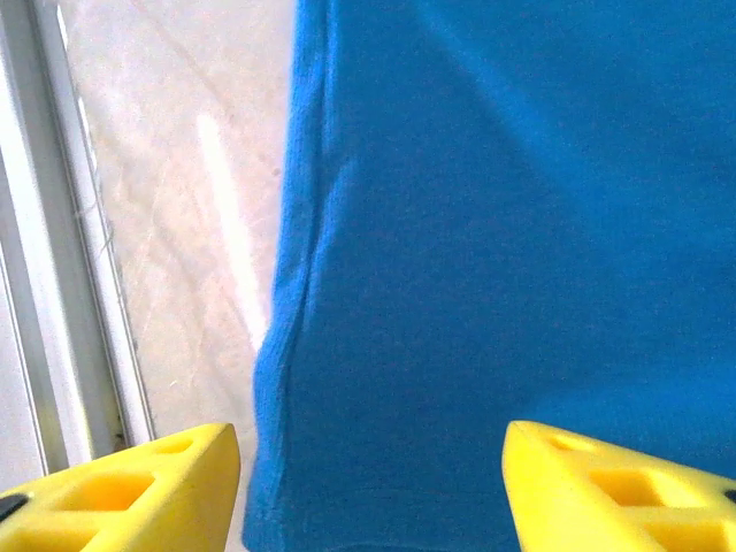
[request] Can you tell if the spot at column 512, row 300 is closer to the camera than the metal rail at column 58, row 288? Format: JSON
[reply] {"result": true}
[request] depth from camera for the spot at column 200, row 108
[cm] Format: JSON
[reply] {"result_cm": 15.0}
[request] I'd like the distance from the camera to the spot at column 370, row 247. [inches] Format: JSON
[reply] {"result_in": 5.4}
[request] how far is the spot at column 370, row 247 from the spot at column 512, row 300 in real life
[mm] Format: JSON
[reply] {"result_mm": 44}
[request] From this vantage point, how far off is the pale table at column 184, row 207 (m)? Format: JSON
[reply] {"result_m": 0.150}
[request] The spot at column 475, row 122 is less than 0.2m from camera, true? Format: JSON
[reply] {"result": true}
